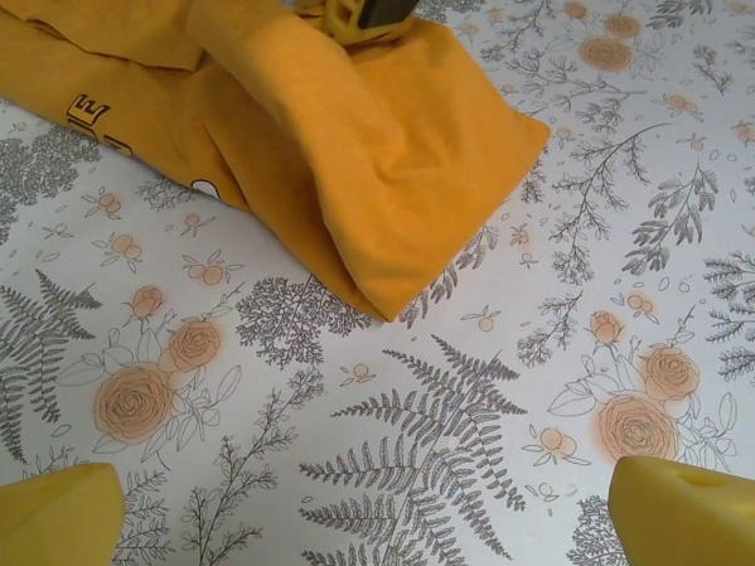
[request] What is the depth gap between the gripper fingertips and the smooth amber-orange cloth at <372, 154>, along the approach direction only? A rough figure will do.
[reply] 7 inches
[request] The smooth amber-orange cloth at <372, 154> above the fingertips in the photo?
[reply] yes
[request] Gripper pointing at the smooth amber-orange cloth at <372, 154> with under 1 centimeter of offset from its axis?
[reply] no
